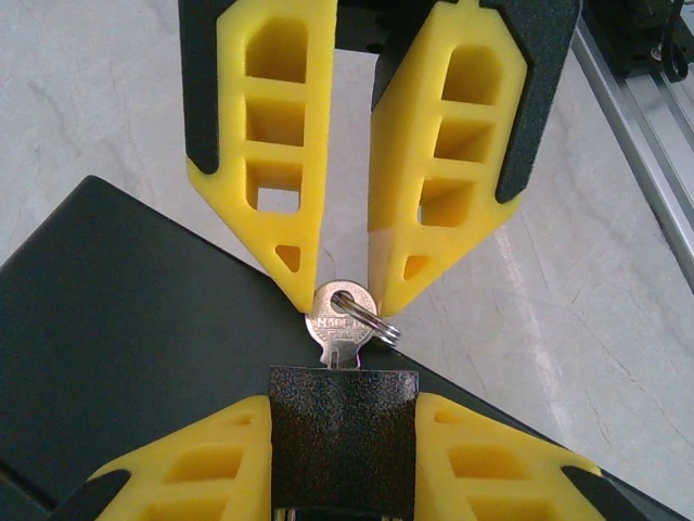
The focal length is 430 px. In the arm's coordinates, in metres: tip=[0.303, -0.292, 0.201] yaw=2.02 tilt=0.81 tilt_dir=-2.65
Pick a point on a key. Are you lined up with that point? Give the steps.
Key: at (338, 331)
Spot straight below the gripper: (344, 423)
Gap right in the image ≈ -0.001 m
Gap up in the image ≈ 0.019 m
Image right, in the arm's axes = (cos(yaw), sin(yaw)) = (cos(2.02), sin(2.02)) = (-0.434, 0.901)
Image up, in the arm's axes = (-sin(yaw), cos(yaw)) = (-0.901, -0.434)
Move = gap right × image right + gap up × image up = -0.001 × (-0.434, 0.901) + 0.019 × (-0.901, -0.434) = (-0.017, -0.009) m
New position = tip + move = (0.303, -0.292) + (-0.017, -0.009) = (0.286, -0.301) m
Length of the move = √((-0.017)² + (-0.009)²) = 0.019 m
Lined up (within 0.02 m)? 0.019 < 0.02, so yes
